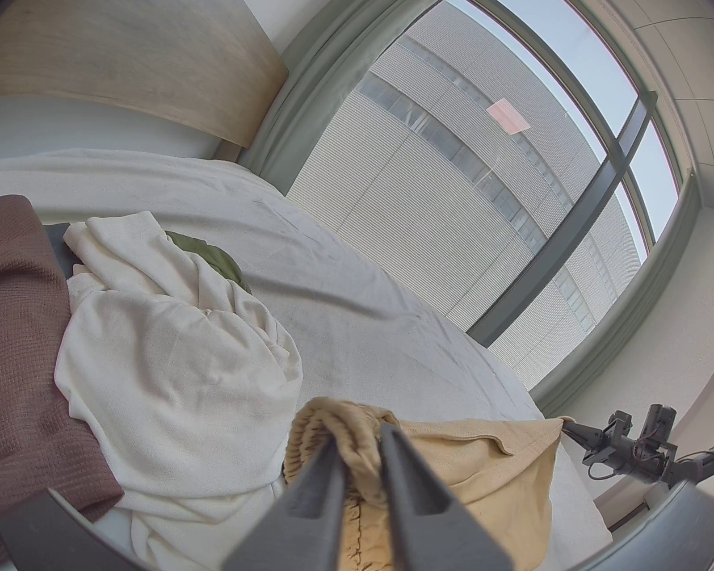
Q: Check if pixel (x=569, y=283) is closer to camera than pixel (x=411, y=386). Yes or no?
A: No.
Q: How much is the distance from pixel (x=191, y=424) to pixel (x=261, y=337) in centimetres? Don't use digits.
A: Eight centimetres.
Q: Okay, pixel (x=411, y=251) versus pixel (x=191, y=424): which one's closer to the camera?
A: Pixel (x=191, y=424).
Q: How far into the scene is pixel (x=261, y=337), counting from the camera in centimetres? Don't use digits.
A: Sixteen centimetres.
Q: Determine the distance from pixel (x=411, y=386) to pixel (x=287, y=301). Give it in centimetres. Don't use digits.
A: Twenty-four centimetres.
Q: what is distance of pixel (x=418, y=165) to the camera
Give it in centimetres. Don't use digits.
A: One hundred seven centimetres.
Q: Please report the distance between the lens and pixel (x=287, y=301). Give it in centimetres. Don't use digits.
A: Thirty-three centimetres.
